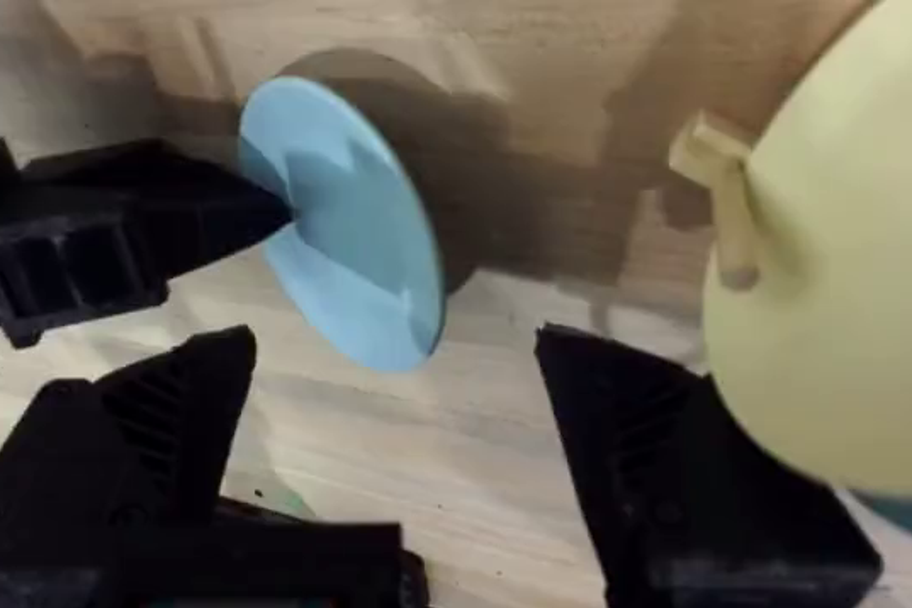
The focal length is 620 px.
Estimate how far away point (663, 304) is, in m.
0.230
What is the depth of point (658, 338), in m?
0.240
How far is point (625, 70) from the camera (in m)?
0.186
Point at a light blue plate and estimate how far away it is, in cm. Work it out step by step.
Location: (355, 260)
Opposite edges: (283, 77), (400, 369)
Apparent size = sqrt((400 - 283)^2 + (369 - 77)^2) = 315 px
Physical size ≈ 11.0 cm
Distance = focal length * physical size / apparent size = 620 * 11.0 / 315 = 21.7 cm
